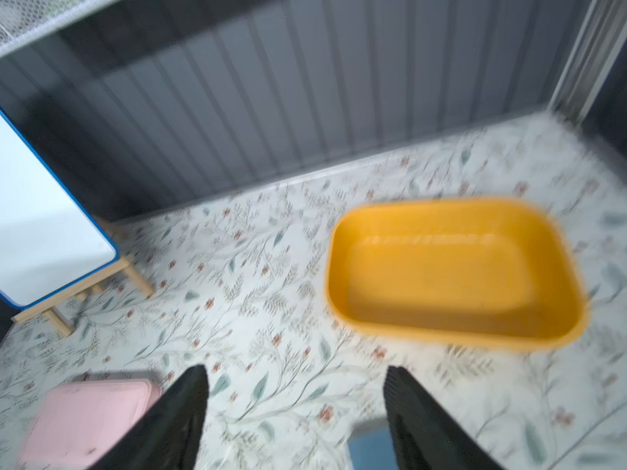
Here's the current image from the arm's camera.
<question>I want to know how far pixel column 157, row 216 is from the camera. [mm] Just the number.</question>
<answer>612</answer>
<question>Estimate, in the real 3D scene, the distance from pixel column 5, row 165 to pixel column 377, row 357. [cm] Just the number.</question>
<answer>55.5</answer>
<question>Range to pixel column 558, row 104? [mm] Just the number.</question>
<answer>478</answer>
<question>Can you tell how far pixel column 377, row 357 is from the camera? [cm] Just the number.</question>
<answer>33.3</answer>
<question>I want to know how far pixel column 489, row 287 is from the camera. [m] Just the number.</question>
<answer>0.347</answer>
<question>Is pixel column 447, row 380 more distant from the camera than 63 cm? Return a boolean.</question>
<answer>False</answer>
